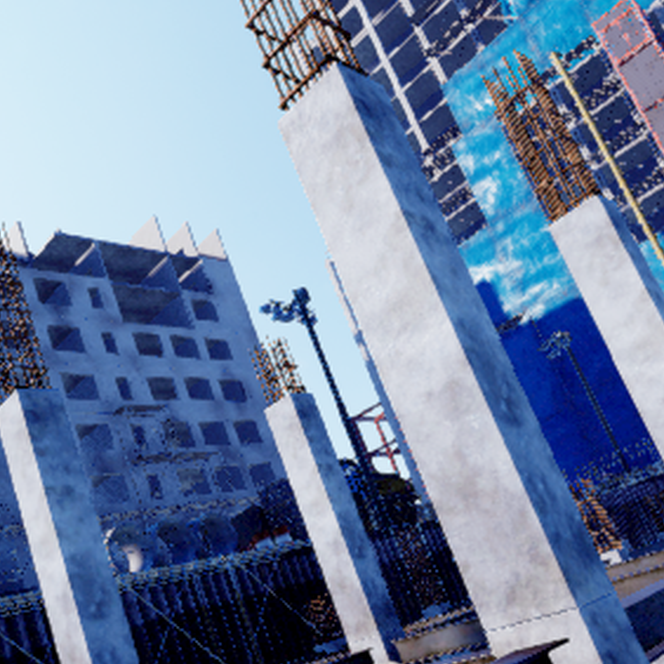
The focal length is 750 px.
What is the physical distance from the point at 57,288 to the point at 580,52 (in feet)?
145

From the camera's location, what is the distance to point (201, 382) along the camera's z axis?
64.6 m

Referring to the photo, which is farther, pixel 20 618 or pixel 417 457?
pixel 20 618

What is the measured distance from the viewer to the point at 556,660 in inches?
179

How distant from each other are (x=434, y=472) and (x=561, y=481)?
2.66 feet

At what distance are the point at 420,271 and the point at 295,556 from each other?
20.9 metres

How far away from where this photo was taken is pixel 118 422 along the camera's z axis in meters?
53.4

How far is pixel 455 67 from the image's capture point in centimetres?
8322

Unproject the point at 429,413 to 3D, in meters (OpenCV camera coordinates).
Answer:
(0.60, 0.57, 5.20)

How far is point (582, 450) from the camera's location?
206 ft

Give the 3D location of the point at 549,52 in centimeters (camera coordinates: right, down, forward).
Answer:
(1657, -2177, 7248)

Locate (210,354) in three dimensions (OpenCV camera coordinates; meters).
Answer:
(-11.49, 2.25, 69.82)

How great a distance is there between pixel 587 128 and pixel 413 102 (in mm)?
21139

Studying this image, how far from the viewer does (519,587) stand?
186 inches

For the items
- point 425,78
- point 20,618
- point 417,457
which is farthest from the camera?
point 425,78

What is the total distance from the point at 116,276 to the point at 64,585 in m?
63.2

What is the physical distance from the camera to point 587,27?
70.9 metres

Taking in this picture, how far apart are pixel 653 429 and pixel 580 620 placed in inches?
205

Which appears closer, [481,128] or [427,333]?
[427,333]

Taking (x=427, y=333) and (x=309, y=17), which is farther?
(x=309, y=17)

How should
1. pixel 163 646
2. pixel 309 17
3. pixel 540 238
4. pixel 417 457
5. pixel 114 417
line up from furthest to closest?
pixel 540 238 > pixel 114 417 > pixel 163 646 > pixel 309 17 > pixel 417 457

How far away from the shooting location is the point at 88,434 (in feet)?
179

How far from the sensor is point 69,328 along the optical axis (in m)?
56.0
